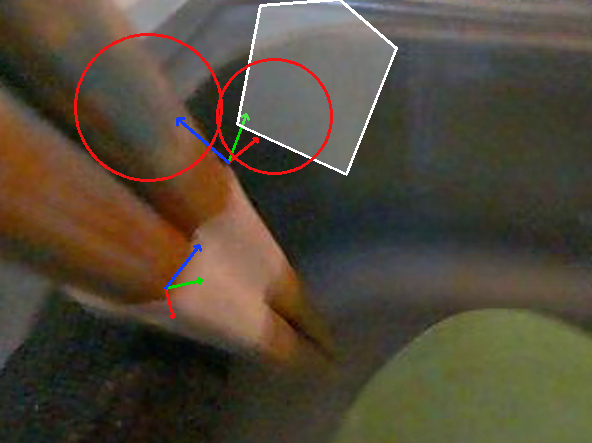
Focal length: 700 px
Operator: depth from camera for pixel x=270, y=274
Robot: 7.7 centimetres
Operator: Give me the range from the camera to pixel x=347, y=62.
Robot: 36.7 centimetres
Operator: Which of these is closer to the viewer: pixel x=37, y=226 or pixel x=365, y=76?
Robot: pixel x=37, y=226
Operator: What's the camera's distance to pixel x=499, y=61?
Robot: 37.3 centimetres
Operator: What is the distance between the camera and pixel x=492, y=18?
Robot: 38.0 centimetres
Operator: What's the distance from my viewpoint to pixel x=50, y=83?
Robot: 5.9 centimetres
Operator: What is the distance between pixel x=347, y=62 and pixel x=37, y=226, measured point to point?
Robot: 32.2 centimetres
